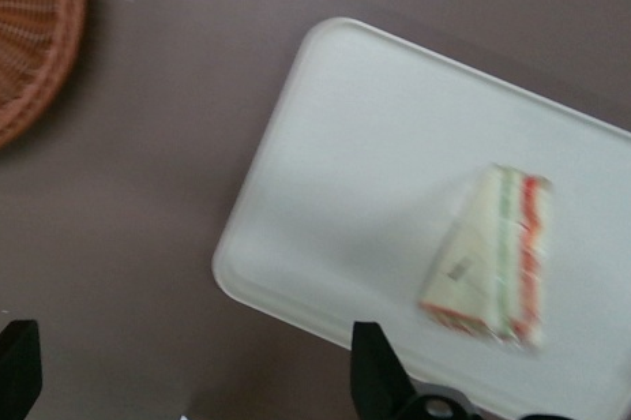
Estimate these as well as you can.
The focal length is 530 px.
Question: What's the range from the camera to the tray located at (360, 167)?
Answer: 454 mm

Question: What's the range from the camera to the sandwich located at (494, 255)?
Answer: 449 mm

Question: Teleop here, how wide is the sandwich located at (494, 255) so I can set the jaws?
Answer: 83 mm

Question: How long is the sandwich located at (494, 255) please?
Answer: 150 mm

